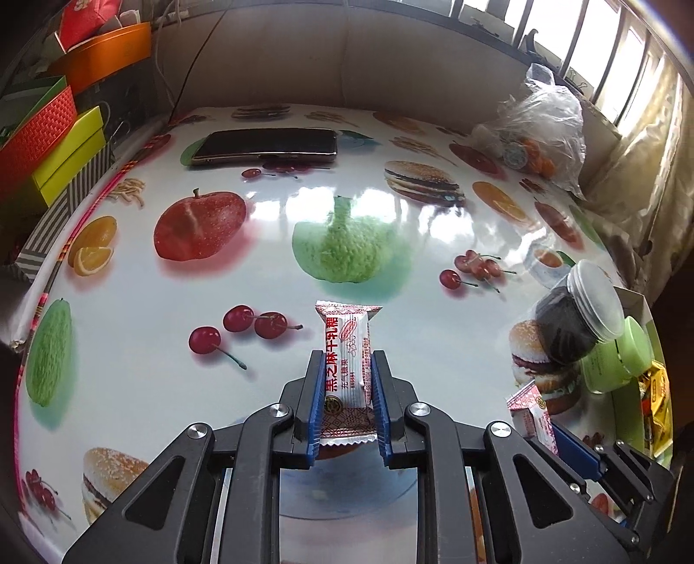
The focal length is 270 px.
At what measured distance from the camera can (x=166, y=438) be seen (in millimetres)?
105

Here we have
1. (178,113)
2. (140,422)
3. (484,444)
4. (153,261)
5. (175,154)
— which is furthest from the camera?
(178,113)

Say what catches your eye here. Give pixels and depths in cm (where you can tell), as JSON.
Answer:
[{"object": "fruit-printed table", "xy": [152, 304], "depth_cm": 14.6}, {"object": "phone", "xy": [266, 145], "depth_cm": 25.1}, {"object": "clear plastic bag", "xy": [542, 125]}, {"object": "red-and-white candy", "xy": [347, 368], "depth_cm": 11.2}]

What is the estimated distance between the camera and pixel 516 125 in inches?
11.85

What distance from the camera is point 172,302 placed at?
150mm

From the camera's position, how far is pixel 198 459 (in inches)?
2.11

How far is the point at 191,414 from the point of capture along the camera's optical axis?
11.6cm

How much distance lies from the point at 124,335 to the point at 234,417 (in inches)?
3.76

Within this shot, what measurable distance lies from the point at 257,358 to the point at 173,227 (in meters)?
0.14

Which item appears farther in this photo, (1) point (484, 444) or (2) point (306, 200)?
(2) point (306, 200)

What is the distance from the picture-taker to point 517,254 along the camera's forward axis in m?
0.23

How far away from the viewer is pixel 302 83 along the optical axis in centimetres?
35.1

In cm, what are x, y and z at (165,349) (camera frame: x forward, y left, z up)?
(13.2, 10.8, -3.5)

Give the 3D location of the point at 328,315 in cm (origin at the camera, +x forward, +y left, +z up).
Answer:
(12.9, 0.8, -1.1)

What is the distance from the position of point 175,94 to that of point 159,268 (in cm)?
39.5

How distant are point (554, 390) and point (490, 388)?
69mm

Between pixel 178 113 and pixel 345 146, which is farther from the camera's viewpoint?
pixel 178 113

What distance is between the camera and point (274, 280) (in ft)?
0.56
